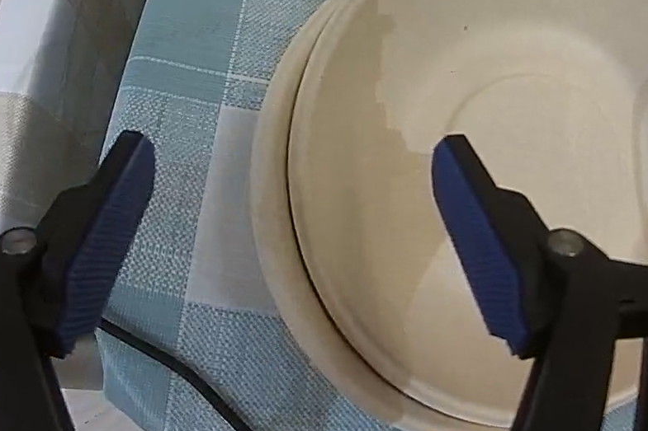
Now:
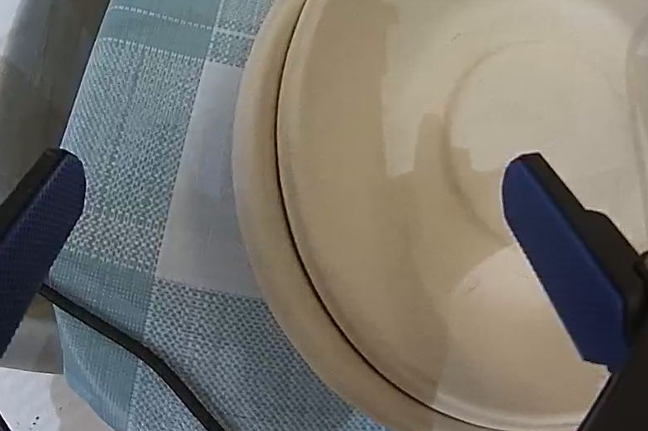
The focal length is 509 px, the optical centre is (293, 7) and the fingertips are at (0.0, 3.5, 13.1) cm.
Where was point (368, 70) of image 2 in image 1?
[370, 111]
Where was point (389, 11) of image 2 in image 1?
[387, 56]
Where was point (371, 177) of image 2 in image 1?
[375, 207]
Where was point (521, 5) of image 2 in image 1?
[513, 41]
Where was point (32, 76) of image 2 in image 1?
[55, 113]
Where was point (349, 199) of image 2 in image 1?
[355, 228]
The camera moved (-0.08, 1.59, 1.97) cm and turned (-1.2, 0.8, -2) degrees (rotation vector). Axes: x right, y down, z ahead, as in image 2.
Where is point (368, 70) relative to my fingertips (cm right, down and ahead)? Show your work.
In image 1: (370, 111)
Lens distortion: too large to triangulate
Estimated depth ≈ 18.4 cm
Right of the camera = (x - centre x) · depth / focal length = (368 - 293) · 18.4 / 509 = 2.7 cm
Down from the camera = (y - centre y) · depth / focal length = (70 - 7) · 18.4 / 509 = 2.3 cm
Offset = (right, down, depth) - fingertips = (2.7, 2.3, 18.4) - (0.0, 3.5, 13.1) = (2.7, -1.2, 5.3) cm
Between the fingers? no
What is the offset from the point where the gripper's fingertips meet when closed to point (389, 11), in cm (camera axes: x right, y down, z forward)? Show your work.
In image 1: (387, 56)
Lens distortion: small
Corrected for the turn = (387, 56) rotated by (1.2, -0.8, 2) degrees = (378, 48)
Parallax in y = 48 - 11 = 37 px
Pixels from centre = 48 - 7 = 41 px
Depth = (focal length · move down - pixels from centre · move ahead) / parallax = (509 · 1.59 - 41 · 1.97) / 37 = (809.31 - 80.77) / 37 = 728.54 / 37 = 19.7 cm
Right of the camera = (x - centre x) · depth / focal length = (389 - 293) · 19.7 / 509 = 3.7 cm
Down from the camera = (y - centre y) · depth / focal length = (11 - 7) · 19.7 / 509 = 0.2 cm
Offset = (right, down, depth) - fingertips = (3.7, 0.2, 19.7) - (0.0, 3.5, 13.1) = (3.7, -3.3, 6.6) cm
Between the fingers? no
